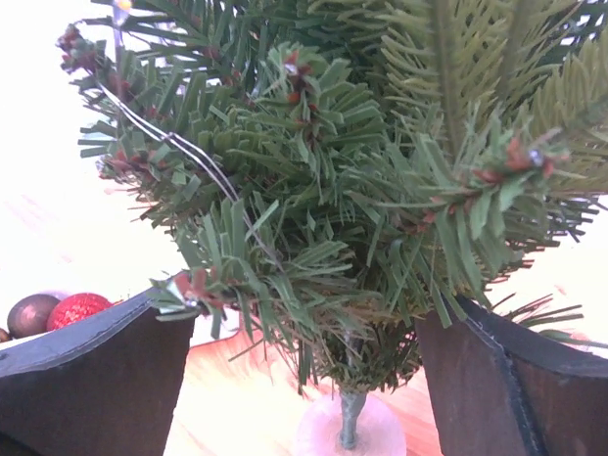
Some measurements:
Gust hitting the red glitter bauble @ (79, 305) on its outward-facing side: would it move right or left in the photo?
right
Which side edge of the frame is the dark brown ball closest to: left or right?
left
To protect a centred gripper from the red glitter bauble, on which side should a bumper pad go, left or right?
left
